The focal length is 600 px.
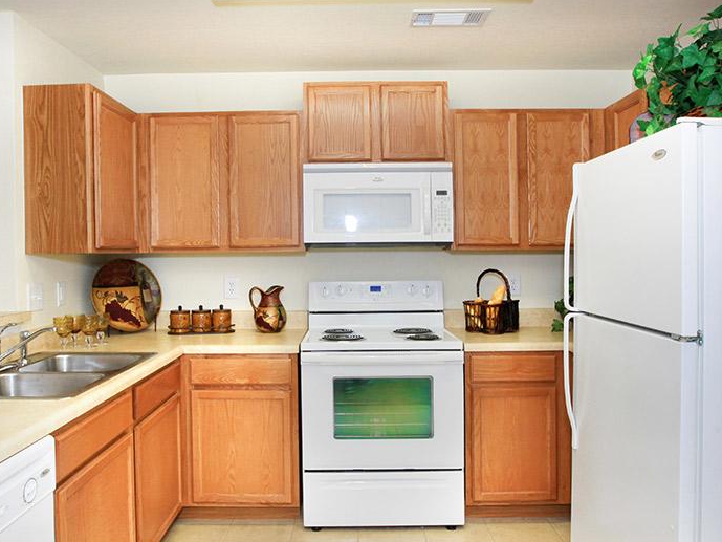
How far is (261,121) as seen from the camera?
125 inches

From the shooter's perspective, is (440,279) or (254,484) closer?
(254,484)

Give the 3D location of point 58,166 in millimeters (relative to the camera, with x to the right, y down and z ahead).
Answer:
(-1353, -464, 2673)

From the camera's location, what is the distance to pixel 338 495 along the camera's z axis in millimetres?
2754

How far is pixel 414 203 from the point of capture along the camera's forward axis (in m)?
3.07

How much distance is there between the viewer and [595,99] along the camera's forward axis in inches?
139

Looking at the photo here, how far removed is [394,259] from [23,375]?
1972 mm

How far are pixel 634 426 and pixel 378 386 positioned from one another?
1284 mm

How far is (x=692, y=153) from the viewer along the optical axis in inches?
57.6

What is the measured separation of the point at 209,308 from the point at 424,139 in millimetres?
1551

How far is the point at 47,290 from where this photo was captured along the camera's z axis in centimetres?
288

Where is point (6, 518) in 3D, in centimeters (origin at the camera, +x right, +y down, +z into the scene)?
(-80, 56, 130)

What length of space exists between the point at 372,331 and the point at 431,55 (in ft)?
4.92

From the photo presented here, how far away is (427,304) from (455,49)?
136 cm

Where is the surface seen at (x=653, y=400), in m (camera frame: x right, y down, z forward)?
(0.78, 0.35, 1.60)

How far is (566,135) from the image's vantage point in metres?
3.19

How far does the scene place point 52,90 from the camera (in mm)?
2671

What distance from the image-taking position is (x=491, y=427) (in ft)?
9.35

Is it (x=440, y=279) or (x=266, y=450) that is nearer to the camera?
(x=266, y=450)

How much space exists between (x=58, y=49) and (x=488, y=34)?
6.93 feet

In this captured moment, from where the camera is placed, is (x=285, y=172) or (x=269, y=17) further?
(x=285, y=172)
